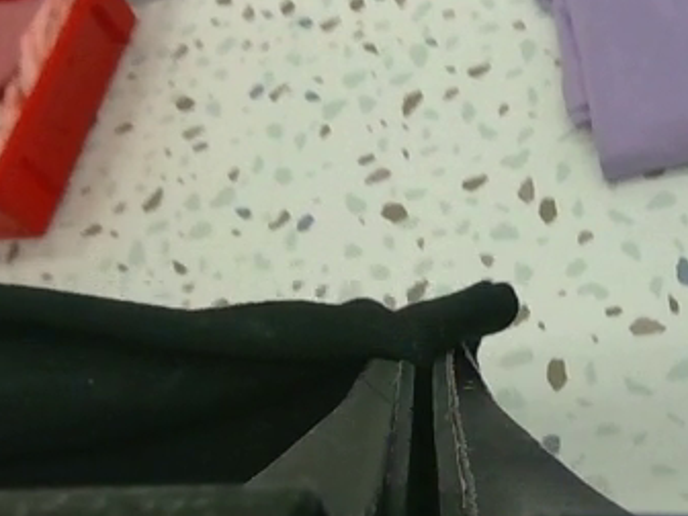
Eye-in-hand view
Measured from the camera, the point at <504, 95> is 60.3 centimeters away.
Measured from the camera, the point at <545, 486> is 7.8 centimeters away.
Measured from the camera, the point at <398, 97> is 64.3 centimeters away.
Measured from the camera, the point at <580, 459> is 45.0 centimeters away.
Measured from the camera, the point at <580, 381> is 47.2 centimeters away.
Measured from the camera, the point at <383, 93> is 65.0 centimeters away.
